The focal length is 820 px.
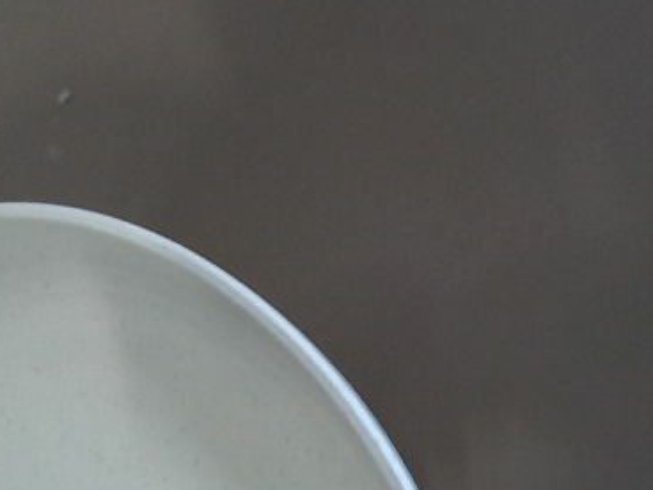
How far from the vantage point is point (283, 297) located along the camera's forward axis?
230 millimetres

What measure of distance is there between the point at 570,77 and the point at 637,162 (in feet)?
0.084

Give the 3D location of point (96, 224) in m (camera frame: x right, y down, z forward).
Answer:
(-0.049, -0.004, 0.183)

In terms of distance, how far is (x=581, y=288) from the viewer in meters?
0.197

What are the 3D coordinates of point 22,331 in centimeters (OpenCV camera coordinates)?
(-7.0, 2.0, 19.8)

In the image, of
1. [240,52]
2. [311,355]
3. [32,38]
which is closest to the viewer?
[311,355]

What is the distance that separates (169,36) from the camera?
0.233 meters

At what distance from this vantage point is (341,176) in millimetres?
219

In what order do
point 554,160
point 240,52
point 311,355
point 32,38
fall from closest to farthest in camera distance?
point 311,355 < point 554,160 < point 240,52 < point 32,38

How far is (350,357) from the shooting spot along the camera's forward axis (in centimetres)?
22.4

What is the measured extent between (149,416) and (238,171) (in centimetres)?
7.4

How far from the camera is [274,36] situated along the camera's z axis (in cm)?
22.1

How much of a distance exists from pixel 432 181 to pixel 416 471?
0.258 feet

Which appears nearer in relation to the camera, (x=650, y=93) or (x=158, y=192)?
(x=650, y=93)

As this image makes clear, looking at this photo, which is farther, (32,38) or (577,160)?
(32,38)

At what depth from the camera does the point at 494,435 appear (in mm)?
210

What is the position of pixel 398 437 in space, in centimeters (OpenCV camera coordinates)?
(2.0, 5.3, 22.1)

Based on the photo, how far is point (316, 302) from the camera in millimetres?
226

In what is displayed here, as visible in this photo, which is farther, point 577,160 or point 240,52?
point 240,52

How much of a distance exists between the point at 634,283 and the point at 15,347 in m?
0.148

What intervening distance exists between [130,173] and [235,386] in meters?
0.089

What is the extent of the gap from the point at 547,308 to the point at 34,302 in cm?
12.2

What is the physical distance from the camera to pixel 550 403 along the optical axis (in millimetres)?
203
